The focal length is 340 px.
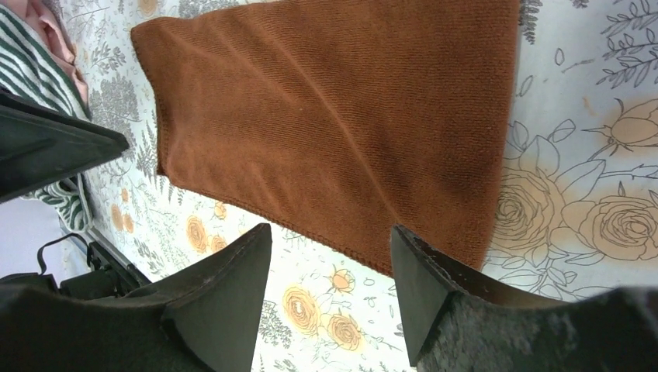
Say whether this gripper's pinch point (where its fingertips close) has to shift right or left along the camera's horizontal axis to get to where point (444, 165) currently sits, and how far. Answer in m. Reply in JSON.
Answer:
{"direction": "right", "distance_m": 0.056}

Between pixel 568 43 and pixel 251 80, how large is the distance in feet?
0.59

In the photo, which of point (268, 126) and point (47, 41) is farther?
point (47, 41)

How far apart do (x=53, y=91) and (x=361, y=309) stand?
0.52 meters

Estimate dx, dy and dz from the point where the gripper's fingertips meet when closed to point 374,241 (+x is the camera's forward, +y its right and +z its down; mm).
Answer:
(45, 25, 12)

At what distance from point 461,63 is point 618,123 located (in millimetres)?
65

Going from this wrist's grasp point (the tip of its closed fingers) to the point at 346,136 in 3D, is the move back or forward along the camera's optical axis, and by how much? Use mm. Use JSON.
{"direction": "forward", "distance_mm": 44}

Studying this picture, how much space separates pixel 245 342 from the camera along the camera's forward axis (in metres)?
0.11

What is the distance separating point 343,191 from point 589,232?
0.12 meters

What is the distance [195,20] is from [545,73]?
0.24 m

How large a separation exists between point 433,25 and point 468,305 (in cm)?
13.4

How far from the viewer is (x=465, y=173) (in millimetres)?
159

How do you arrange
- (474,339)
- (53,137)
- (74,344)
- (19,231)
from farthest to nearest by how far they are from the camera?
(19,231) → (53,137) → (474,339) → (74,344)

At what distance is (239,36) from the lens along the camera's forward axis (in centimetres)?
22.5

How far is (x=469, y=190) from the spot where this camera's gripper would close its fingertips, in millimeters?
69

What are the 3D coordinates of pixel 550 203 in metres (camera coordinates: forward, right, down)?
(0.145, 0.095, 0.006)

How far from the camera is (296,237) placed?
25.0 centimetres

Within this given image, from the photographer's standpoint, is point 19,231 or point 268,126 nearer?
point 268,126

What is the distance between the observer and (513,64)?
0.14 m

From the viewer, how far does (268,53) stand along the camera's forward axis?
0.21m

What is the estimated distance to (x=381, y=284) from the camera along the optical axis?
209 mm

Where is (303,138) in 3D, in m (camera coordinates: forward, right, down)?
(0.214, -0.018, -0.033)

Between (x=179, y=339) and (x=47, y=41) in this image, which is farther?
(x=47, y=41)

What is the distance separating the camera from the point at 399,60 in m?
0.17

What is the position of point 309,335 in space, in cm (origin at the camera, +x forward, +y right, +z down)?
(25.9, -1.7, 11.2)

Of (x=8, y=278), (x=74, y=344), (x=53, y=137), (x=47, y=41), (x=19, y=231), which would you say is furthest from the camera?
(x=19, y=231)

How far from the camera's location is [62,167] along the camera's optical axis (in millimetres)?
217
